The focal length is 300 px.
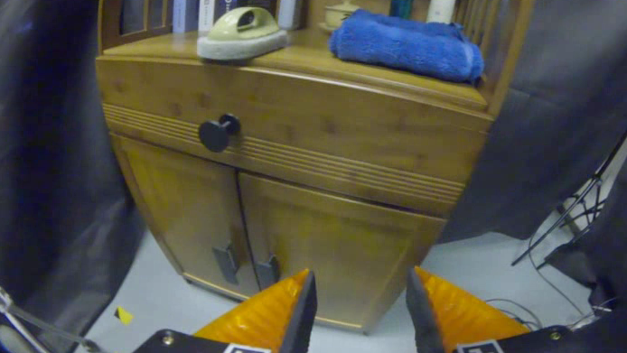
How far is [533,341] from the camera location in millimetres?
55

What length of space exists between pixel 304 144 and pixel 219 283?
22.40 inches

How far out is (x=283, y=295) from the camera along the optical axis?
12.2 centimetres

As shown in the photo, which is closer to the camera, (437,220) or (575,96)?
(437,220)

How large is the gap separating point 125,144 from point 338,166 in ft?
1.187

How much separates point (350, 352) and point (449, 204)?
1.928 feet

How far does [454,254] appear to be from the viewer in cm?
92.8

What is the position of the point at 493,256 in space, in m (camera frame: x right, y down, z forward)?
(0.647, 0.353, 0.907)

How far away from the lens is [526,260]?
87.2 cm

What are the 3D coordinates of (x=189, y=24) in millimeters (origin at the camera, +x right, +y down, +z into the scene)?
(-259, -329, 470)

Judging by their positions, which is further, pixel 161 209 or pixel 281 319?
pixel 161 209

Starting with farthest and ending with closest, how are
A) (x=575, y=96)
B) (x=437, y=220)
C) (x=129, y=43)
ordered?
1. (x=575, y=96)
2. (x=129, y=43)
3. (x=437, y=220)

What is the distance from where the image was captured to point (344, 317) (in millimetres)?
643

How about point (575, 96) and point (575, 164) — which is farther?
point (575, 164)

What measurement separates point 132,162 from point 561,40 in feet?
3.072

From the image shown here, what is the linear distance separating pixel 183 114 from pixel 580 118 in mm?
895

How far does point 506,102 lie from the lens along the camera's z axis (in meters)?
0.582

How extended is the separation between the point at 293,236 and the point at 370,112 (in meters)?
0.266

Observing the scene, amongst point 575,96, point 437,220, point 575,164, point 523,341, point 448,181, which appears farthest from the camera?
point 575,164

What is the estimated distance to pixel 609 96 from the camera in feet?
1.486

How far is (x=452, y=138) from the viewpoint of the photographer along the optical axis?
0.268m

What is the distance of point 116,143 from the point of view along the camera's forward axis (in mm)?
425

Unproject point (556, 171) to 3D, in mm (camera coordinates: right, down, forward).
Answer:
(727, -7, 676)
